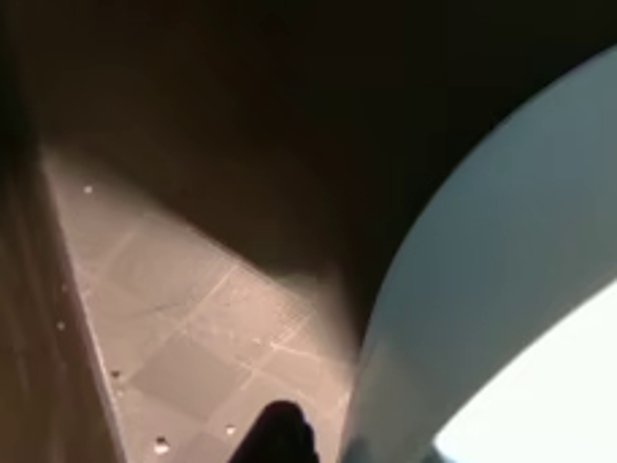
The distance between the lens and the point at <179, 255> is 10.8 centimetres.
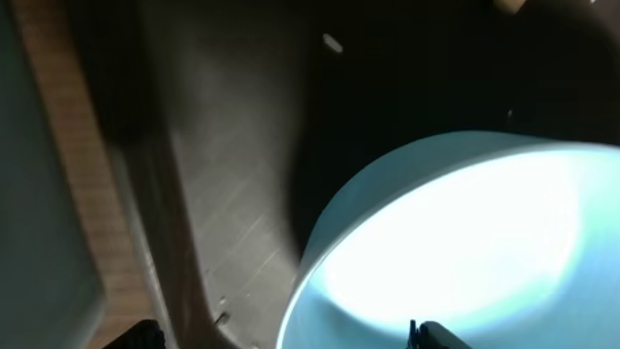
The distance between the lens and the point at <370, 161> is 14.0 centimetres.
